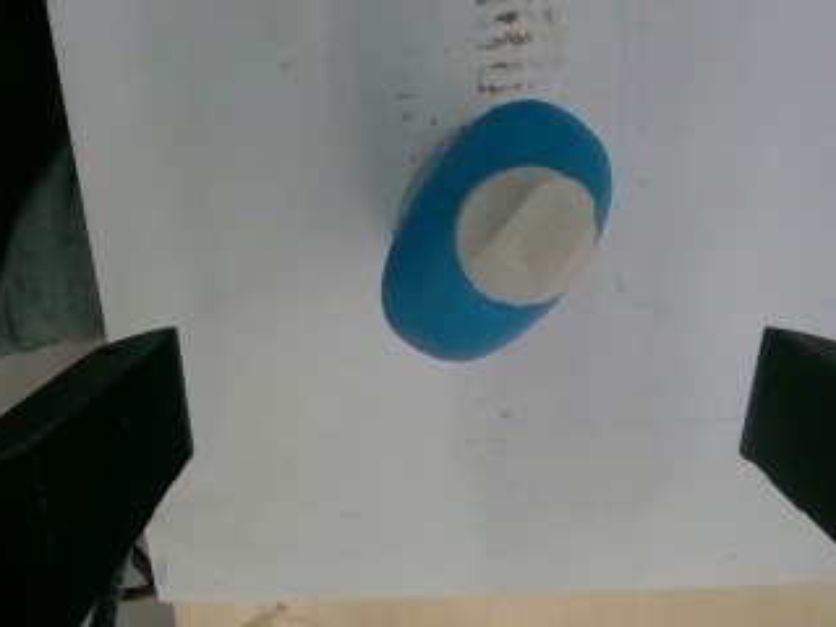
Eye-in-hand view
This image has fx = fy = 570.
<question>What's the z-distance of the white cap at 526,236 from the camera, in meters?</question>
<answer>Close to 0.126 meters.</answer>
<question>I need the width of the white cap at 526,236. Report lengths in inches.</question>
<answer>The white cap at 526,236: about 1.2 inches.</answer>
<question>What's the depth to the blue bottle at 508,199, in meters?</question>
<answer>Estimated at 0.125 meters.</answer>
